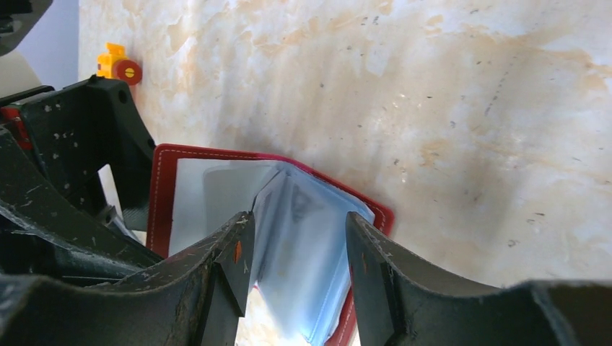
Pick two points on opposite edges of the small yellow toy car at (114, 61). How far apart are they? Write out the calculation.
True size ≈ 4.7 cm
Opposite edges: (98, 57), (141, 70)
Size in the image = √((141 - 98)² + (70 - 57)²) = 45 px
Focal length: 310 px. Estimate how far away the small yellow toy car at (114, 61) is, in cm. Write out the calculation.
Distance = focal length · true size / size in the image = 310 · 4.7 / 45 = 32.4 cm
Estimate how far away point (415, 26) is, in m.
0.146
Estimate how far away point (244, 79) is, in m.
0.231
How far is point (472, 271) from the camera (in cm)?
13.7
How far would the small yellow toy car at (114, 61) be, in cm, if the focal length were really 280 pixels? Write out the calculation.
Distance = focal length · true size / size in the image = 280 · 4.7 / 45 = 29.2 cm
